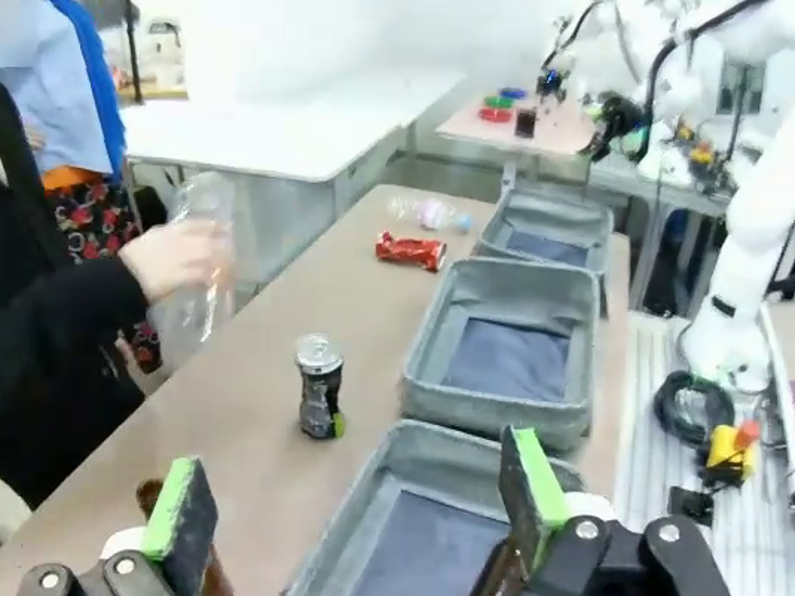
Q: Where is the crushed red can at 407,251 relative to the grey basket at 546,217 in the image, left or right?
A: left
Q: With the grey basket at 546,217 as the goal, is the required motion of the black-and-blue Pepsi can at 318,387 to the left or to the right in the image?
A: right
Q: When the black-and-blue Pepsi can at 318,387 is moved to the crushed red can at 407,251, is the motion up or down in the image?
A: up
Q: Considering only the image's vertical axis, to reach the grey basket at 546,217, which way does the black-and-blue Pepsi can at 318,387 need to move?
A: up
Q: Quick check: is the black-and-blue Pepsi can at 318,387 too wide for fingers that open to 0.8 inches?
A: yes
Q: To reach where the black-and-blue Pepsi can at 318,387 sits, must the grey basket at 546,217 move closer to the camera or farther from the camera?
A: closer
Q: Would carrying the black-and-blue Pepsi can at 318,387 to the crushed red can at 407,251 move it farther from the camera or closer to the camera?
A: farther
